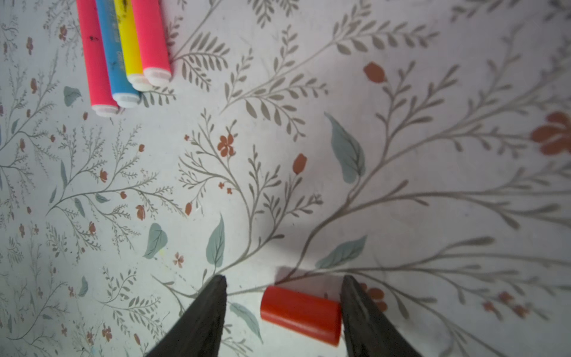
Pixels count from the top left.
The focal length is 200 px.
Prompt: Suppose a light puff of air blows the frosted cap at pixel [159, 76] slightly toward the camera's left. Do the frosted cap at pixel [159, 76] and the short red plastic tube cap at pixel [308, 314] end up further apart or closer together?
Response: further apart

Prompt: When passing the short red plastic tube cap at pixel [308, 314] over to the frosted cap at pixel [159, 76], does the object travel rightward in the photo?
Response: no

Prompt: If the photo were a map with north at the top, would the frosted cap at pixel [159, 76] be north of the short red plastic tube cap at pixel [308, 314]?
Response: yes

